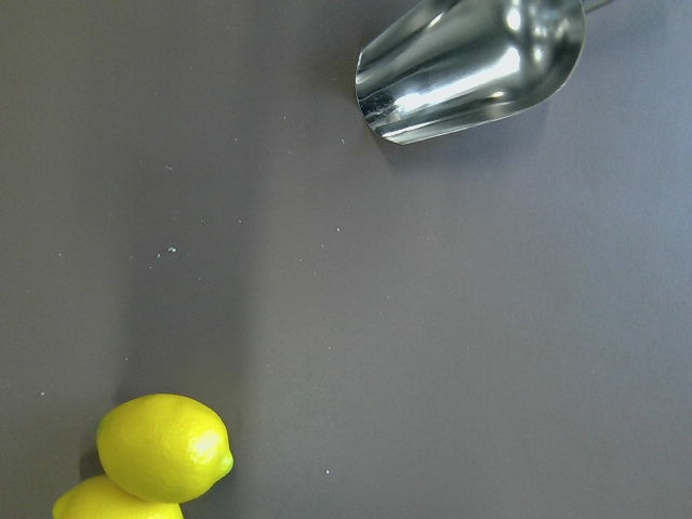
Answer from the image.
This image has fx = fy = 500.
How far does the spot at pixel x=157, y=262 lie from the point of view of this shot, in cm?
About 35.6 cm from the camera.
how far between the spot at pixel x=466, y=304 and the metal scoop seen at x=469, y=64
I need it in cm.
16.6 cm or so.
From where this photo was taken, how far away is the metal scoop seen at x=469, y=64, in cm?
The depth is 33.0 cm.
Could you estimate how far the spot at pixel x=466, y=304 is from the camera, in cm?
Close to 36.6 cm.
